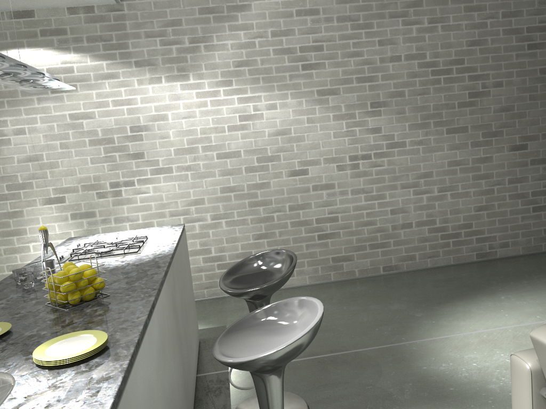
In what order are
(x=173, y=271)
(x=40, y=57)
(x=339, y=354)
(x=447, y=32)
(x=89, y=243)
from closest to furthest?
(x=173, y=271)
(x=89, y=243)
(x=339, y=354)
(x=40, y=57)
(x=447, y=32)

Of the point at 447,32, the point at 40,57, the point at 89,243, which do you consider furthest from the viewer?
the point at 447,32

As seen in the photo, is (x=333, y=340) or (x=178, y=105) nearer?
(x=333, y=340)

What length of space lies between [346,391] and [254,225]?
229 cm

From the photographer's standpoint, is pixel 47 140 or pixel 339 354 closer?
pixel 339 354

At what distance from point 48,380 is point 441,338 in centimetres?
289

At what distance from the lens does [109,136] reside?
4.61m

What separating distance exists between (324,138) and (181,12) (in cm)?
186

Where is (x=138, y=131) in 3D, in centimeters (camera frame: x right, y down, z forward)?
(-131, -72, 463)

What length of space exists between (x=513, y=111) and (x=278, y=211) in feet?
9.02

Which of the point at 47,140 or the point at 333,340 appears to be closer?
the point at 333,340

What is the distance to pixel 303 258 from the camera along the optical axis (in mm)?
4989

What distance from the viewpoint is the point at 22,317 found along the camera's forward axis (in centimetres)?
188

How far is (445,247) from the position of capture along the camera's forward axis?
517 centimetres

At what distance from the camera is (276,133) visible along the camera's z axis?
189 inches

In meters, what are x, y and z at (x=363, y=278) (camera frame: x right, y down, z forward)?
(0.98, 0.79, 5.08)

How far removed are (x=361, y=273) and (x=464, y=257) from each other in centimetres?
117

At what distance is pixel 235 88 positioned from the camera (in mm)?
4695

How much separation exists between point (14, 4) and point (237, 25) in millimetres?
2002

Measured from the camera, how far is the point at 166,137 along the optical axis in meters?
4.67

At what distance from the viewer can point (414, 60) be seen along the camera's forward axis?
4.87 meters

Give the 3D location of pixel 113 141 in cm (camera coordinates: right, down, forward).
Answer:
(-155, -61, 462)

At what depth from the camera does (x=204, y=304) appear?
4.78 m
